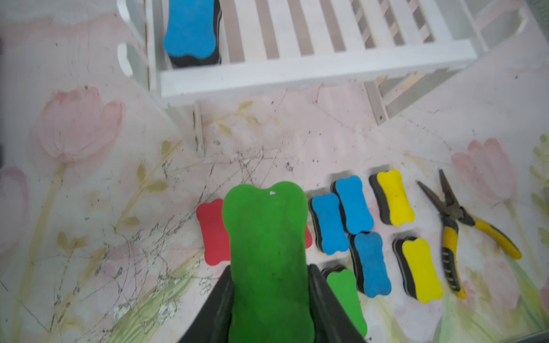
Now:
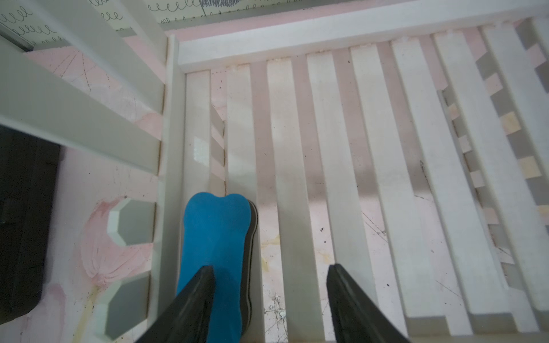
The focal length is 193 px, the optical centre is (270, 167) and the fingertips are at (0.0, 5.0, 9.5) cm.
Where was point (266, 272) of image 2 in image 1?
[230, 135]
